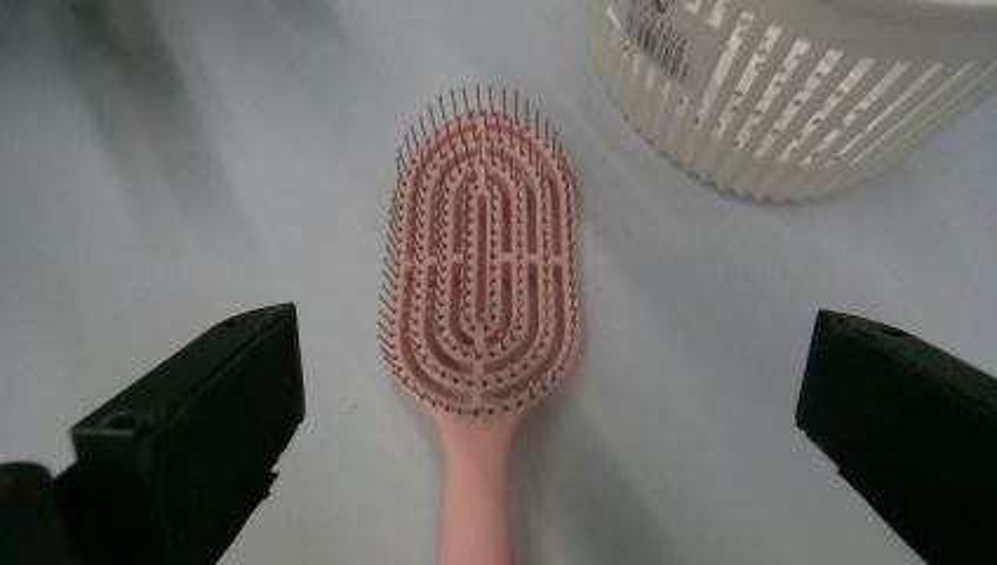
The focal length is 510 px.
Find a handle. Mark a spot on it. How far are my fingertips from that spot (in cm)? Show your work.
Where the fingertips would meet: at (538, 312), depth ≈ 11.2 cm
Handle: at (476, 523), depth ≈ 15.2 cm
Forward = object depth - fingertip depth = 15.2 - 11.2 = 4.0 cm
Right of the fingertips ≈ -1.5 cm
Down from the fingertips ≈ 6.5 cm
Distance = √(forward² + right² + down²) = √(4.0² + (-1.5)² + 6.5²) = 7.8 cm
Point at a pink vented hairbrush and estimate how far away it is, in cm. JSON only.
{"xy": [483, 323], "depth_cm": 18.1}
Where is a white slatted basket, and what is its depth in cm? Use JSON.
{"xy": [786, 92], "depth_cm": 14.7}
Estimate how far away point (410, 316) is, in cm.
18.9
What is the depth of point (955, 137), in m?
0.213
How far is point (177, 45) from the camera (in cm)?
25.5
